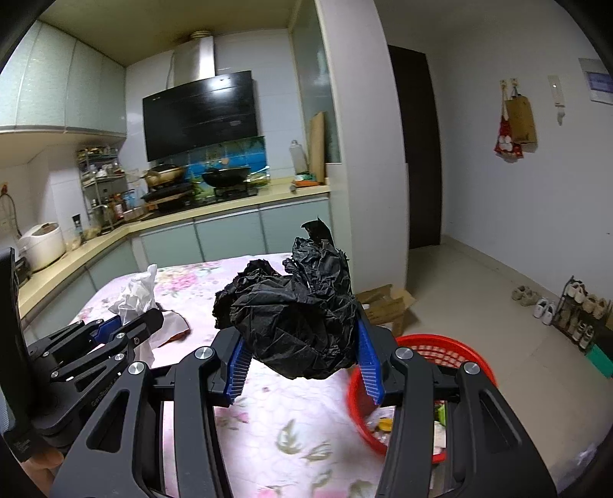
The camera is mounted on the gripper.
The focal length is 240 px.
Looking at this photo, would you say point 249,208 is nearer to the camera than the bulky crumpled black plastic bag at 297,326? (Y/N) N
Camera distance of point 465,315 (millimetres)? 1173 mm
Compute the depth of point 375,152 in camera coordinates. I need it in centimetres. 94.0 cm
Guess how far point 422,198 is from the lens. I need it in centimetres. 203.2 cm
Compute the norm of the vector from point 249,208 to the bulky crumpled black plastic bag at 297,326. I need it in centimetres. 117.8 cm
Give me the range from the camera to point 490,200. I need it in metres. 1.475 m
